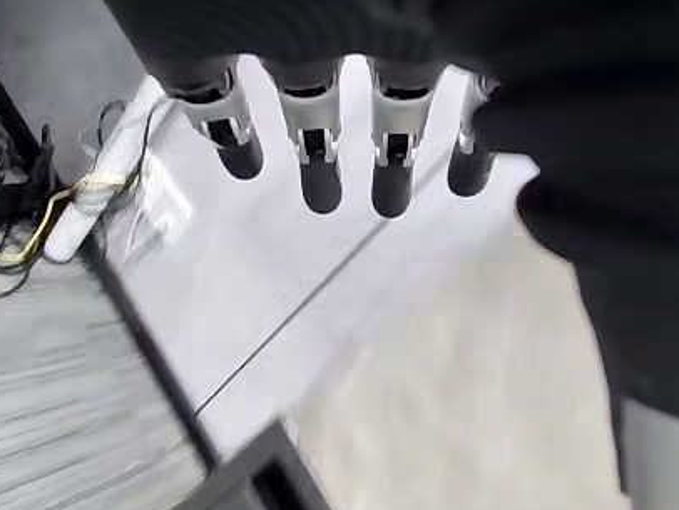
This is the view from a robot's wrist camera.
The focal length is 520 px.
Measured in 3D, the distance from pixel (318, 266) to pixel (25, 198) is 56 cm.
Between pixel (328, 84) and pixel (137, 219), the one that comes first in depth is pixel (328, 84).
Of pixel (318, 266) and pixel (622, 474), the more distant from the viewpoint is pixel (318, 266).
